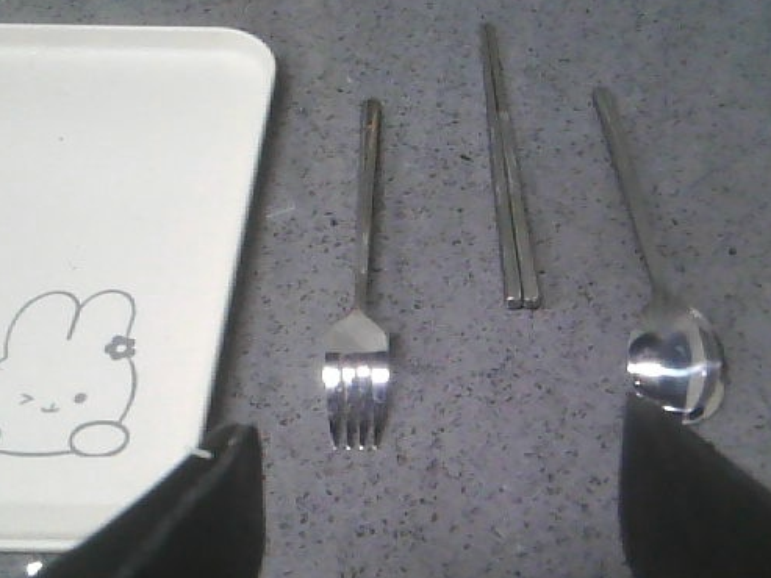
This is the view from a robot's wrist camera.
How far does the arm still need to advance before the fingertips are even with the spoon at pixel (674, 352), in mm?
170
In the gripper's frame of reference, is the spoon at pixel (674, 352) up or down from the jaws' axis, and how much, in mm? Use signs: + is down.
66
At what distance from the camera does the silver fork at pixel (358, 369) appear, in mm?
292
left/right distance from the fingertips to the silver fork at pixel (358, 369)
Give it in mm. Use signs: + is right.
-32
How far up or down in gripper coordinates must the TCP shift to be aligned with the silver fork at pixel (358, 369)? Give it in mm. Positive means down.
69
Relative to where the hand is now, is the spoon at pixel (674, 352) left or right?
right
